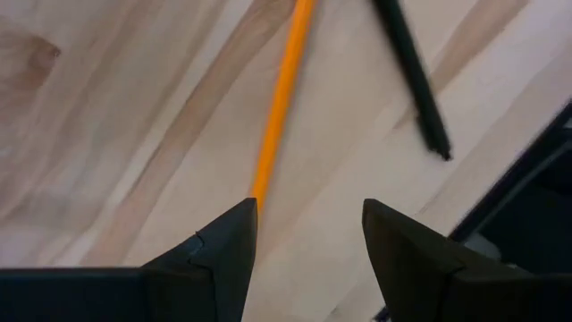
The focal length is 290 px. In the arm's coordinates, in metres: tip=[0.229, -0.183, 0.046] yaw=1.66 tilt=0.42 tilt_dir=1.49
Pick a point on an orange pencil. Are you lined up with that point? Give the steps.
Orange pencil: pixel (281, 98)
Where the gripper would land: (270, 166)
Error right in the picture ≈ 0.006 m
Error up in the picture ≈ 0.035 m
Picture right, in the arm's axes = (cos(yaw), sin(yaw)) = (cos(1.66), sin(1.66)) = (-0.089, 0.996)
Picture up, in the arm's axes = (-sin(yaw), cos(yaw)) = (-0.996, -0.089)
Move = error right × picture right + error up × picture up = 0.006 × (-0.089, 0.996) + 0.035 × (-0.996, -0.089) = (-0.035, 0.003) m
Goal = tip + move = (0.229, -0.183) + (-0.035, 0.003) = (0.194, -0.180) m
Length of the move = √((-0.035)² + 0.003²) = 0.035 m
Lined up (within 0.02 m)? 0.035 ≥ 0.02, so no
